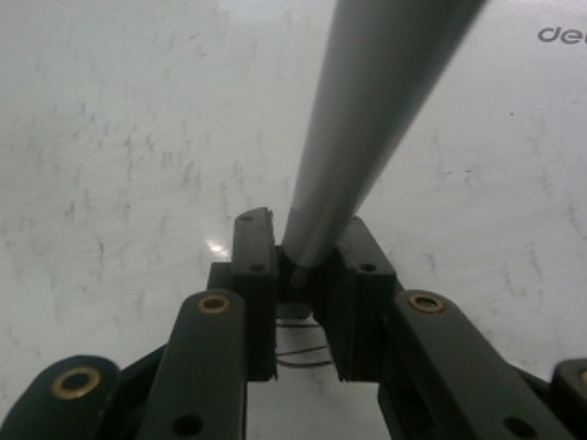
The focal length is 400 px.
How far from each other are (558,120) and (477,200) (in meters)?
0.033

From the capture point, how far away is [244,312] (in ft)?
0.229

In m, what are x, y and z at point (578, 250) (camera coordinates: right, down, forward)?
(0.071, 0.008, 0.106)

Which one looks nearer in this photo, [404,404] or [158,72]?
[404,404]

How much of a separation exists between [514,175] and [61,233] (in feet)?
0.537

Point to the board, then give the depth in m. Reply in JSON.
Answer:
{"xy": [55, 184], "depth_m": 0.168}

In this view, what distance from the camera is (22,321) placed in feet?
0.479

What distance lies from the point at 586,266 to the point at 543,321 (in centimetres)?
1.7

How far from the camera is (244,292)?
76 millimetres

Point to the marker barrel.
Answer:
(371,101)

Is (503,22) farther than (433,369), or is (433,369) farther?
(503,22)

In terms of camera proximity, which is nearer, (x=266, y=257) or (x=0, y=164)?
(x=266, y=257)

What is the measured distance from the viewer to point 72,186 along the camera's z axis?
16.5cm

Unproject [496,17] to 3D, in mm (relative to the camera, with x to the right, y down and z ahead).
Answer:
(67, -67, 137)

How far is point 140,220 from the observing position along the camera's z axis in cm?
14.8

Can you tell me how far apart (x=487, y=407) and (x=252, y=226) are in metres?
0.060

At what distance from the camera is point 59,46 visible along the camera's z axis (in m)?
0.206

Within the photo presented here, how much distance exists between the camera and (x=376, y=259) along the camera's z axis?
0.081m

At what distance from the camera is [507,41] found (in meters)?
0.133
